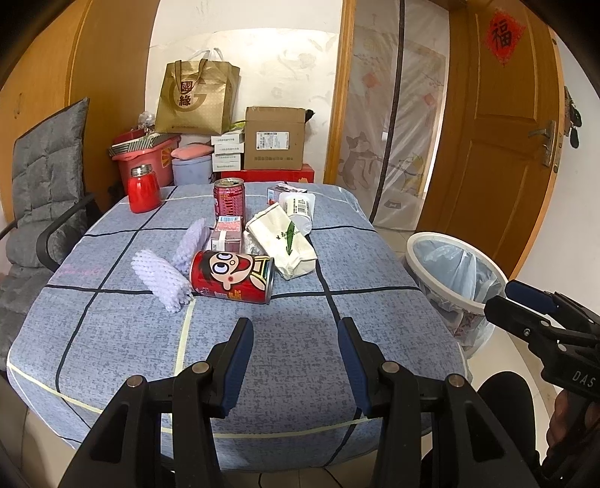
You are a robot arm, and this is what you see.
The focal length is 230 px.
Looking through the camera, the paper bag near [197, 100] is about 63.2 cm away.
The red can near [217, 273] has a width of 4.8 cm.
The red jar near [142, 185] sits 40.4 cm from the camera.
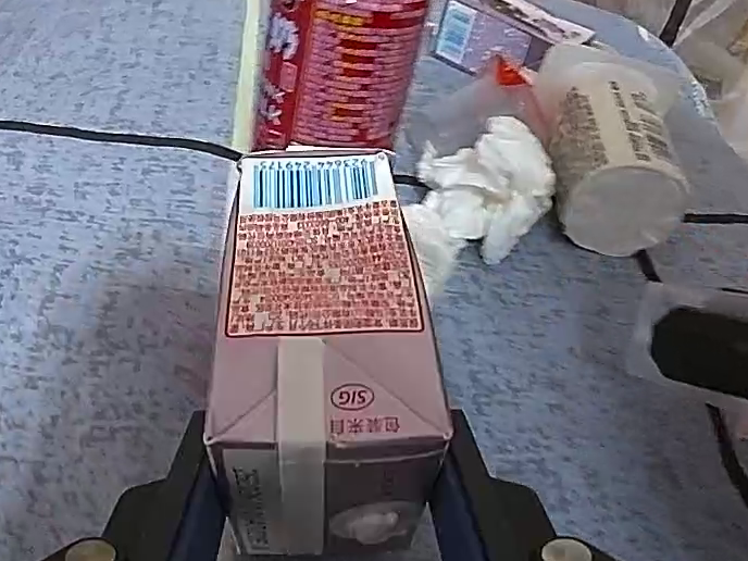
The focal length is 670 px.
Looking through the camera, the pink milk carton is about 9.5 cm away.
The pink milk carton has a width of 3.5 cm.
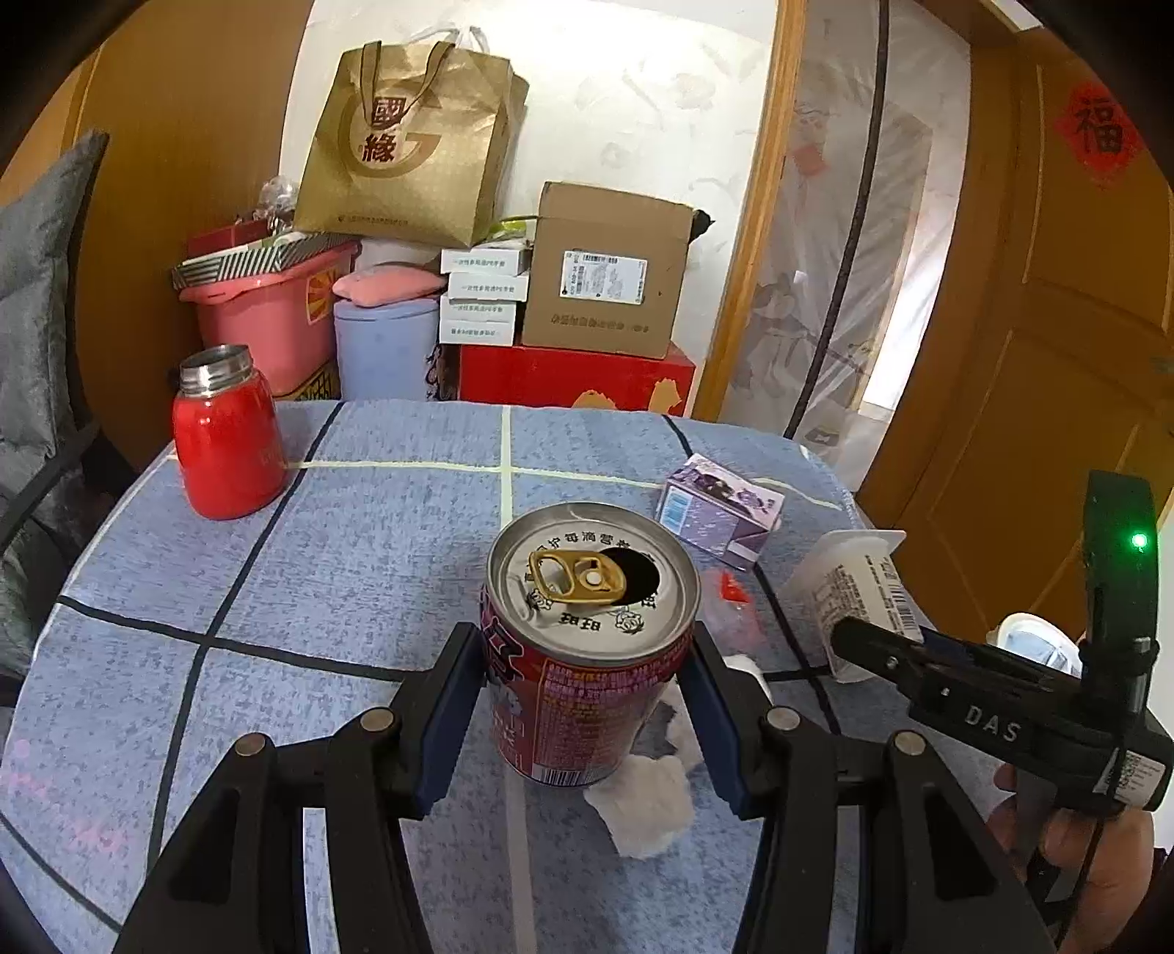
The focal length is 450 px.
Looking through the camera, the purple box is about 26.1 cm away.
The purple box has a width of 6.8 cm.
